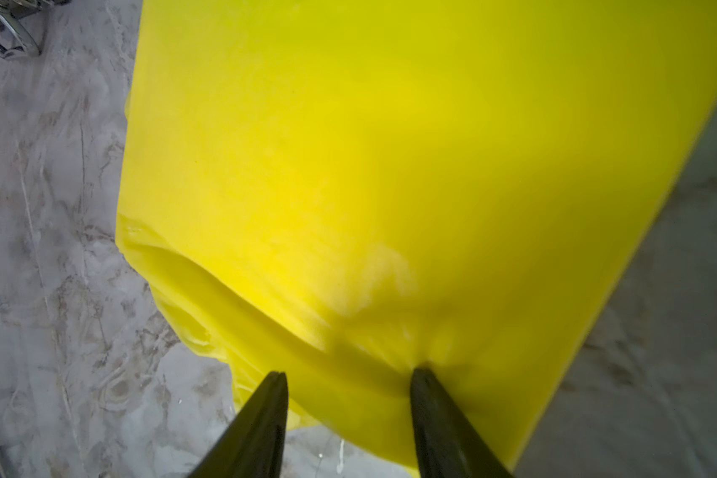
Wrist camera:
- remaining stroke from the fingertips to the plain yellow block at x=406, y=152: 1.1 in.
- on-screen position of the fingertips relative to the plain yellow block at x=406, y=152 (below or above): Below.
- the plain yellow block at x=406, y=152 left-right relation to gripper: Right.
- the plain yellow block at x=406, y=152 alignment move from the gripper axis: Right by 0.6 in / up by 2.6 in.
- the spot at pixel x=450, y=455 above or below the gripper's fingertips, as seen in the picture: Below.
